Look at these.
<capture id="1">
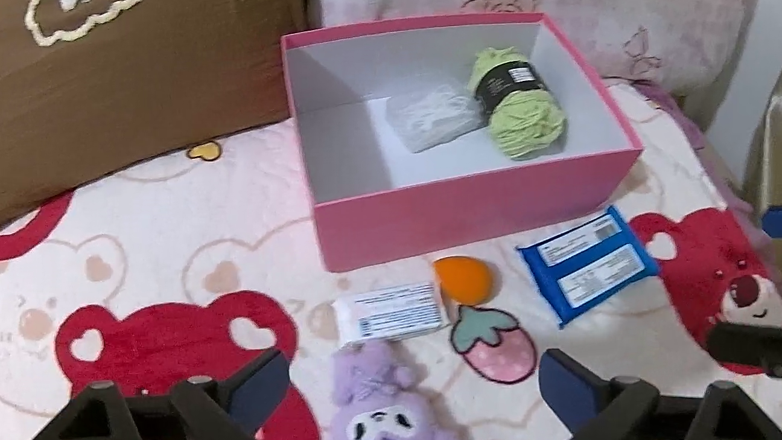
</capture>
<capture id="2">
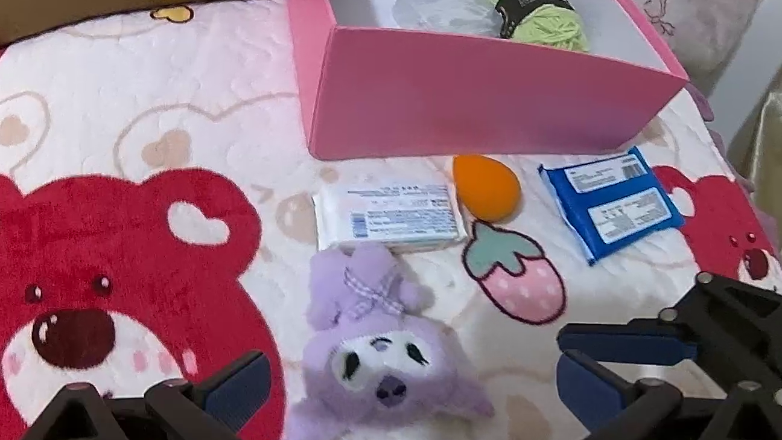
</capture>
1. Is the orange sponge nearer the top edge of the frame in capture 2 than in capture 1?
Yes.
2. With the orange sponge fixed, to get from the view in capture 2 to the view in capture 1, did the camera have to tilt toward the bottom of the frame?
No.
